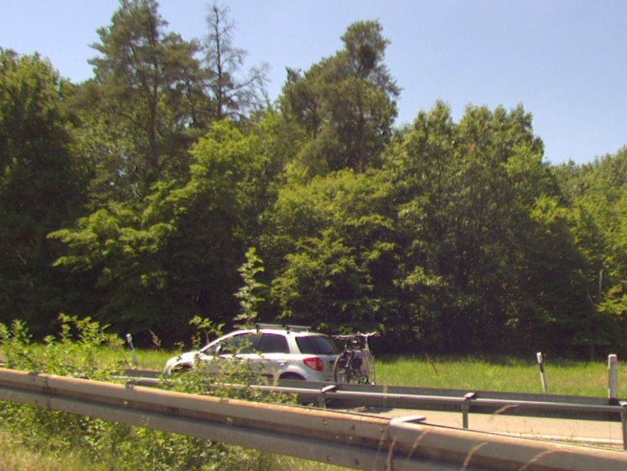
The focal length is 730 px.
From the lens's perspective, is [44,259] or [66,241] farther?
[44,259]

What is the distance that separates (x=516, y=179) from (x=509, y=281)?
204 inches

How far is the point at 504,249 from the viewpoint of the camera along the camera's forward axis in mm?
36525

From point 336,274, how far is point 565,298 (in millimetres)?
11138

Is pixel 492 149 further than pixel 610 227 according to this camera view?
No

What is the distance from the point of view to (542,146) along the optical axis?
39.3 meters

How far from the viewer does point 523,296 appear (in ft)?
112

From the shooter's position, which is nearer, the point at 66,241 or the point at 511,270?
the point at 511,270

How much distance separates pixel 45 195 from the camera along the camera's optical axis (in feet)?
133

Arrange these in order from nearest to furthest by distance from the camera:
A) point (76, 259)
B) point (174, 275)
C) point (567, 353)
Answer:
point (567, 353) → point (76, 259) → point (174, 275)

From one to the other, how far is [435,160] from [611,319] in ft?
37.1

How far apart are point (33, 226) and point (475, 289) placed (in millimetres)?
22341

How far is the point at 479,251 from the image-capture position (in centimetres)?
3543

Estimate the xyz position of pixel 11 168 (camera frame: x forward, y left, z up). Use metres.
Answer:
(37.73, 14.64, 3.10)

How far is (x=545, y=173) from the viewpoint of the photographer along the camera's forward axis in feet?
135

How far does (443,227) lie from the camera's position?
3555 centimetres

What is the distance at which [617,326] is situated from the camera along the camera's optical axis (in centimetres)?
3227

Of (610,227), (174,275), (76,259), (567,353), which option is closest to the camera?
(567,353)

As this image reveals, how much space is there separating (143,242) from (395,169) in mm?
12276

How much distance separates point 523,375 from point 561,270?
33.3 feet

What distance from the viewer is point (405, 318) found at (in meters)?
35.3

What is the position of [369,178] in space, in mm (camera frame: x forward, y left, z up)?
(39282, -3062, 2957)

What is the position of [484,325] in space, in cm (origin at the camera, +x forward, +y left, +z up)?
(3545, -857, -434)
